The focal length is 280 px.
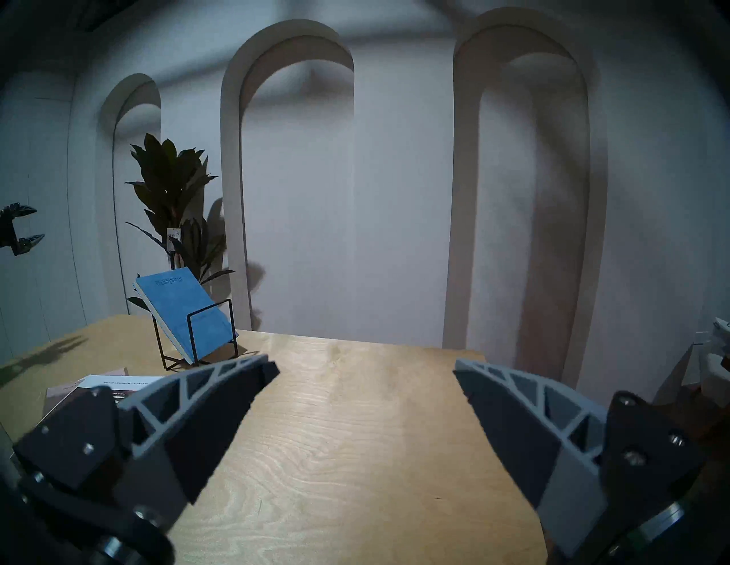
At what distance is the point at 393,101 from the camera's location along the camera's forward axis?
1295 millimetres

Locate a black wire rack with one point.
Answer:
[191, 337]

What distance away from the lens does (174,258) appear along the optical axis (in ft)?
5.066

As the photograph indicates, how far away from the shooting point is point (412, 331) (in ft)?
5.044

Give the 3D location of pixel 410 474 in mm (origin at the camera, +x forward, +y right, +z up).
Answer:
(329, 63, -242)

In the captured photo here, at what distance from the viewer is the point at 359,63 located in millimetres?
1281

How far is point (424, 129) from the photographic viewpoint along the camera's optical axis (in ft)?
4.251

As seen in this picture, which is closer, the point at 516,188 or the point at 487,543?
the point at 487,543

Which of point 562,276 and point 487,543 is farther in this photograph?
point 562,276

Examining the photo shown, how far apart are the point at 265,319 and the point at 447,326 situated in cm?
122.3

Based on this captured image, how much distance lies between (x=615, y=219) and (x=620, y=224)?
0.123 feet

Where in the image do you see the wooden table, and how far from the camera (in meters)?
(355, 434), 0.401 meters

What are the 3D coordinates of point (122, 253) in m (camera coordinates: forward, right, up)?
(2.060, -1.995, 0.249)

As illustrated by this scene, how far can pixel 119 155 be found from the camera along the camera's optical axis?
188.3 cm

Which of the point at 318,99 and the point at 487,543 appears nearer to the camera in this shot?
the point at 487,543

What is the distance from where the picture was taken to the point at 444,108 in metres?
1.255

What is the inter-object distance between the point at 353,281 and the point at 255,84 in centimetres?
140.1

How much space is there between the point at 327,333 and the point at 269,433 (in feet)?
4.749

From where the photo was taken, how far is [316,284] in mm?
1780

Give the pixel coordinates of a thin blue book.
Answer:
[185,311]
